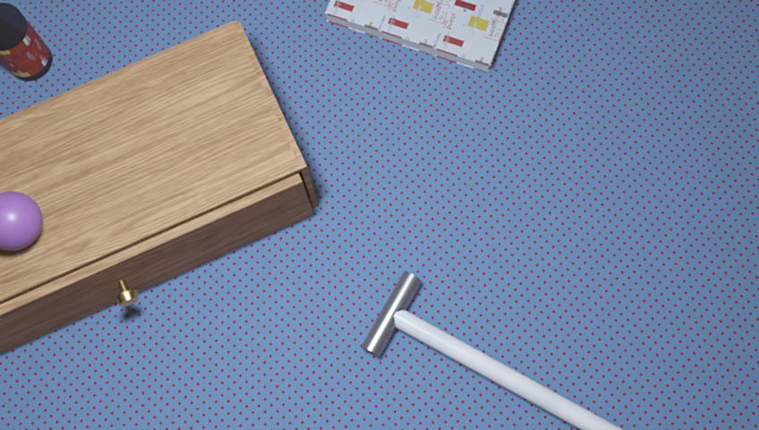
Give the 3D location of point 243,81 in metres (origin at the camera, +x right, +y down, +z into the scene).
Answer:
(-0.165, -0.160, 1.177)

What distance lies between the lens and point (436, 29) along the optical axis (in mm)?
1334

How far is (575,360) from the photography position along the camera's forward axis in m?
1.218

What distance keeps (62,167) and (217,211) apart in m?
0.193

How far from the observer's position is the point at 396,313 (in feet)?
3.995

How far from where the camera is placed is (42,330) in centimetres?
122.3

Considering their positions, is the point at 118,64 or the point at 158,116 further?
the point at 118,64

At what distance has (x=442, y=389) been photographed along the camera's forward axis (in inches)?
47.78

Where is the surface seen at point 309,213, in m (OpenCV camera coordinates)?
(-0.091, -0.002, 1.263)

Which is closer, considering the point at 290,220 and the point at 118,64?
the point at 290,220

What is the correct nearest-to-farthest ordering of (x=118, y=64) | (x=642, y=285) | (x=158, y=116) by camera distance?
(x=158, y=116) < (x=642, y=285) < (x=118, y=64)

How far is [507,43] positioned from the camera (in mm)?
1349

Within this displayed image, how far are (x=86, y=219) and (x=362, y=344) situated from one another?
14.36 inches

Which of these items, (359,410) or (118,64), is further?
(118,64)

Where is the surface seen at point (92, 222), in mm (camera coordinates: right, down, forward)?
(-333, 9, 1132)

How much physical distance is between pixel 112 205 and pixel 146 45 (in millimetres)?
323

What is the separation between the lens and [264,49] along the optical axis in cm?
135.9

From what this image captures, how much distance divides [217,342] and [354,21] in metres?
0.472

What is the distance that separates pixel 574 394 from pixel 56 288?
0.632 metres

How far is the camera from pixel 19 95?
135.1 centimetres

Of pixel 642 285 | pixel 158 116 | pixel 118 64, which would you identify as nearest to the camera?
pixel 158 116

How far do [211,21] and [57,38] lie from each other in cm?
21.8

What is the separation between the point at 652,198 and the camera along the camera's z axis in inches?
50.24
